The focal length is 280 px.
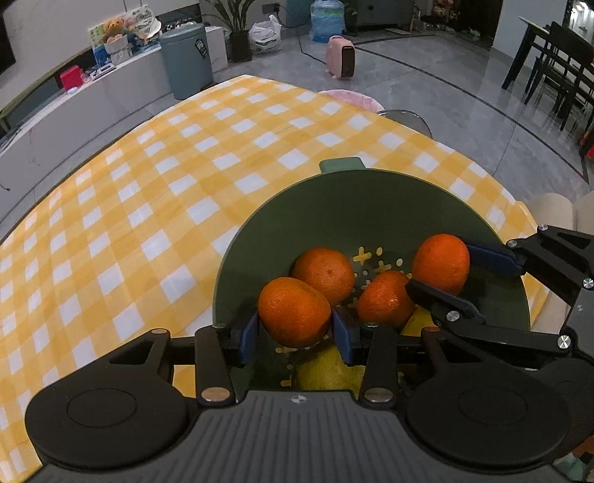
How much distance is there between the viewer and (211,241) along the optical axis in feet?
0.84

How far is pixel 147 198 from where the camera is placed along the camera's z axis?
298 mm

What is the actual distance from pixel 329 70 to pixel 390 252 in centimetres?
152.1

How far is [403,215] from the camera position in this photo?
0.21 m

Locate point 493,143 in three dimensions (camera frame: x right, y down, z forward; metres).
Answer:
(0.981, -0.527, 1.057)

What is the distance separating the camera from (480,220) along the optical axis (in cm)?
17.0

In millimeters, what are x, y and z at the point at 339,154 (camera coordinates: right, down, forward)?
(51, -116, 324)

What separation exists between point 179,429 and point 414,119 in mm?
738

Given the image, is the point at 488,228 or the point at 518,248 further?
the point at 488,228

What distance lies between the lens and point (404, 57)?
1680 mm

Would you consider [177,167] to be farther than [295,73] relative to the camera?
No

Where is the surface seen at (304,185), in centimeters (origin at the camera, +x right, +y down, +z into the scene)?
(0.5, -4.4, 18.9)

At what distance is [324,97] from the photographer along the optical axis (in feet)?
1.33

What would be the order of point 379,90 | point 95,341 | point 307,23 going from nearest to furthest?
point 95,341 < point 379,90 < point 307,23

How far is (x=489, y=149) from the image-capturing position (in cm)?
102.4

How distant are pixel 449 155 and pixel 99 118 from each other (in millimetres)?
1638

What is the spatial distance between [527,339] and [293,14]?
2.62m

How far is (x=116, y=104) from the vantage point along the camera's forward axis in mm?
1141

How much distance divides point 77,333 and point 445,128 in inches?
56.97

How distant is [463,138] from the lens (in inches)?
41.67

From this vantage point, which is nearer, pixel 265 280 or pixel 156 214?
pixel 265 280

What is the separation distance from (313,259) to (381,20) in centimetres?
303.0

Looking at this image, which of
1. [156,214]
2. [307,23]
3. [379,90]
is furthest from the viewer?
[307,23]
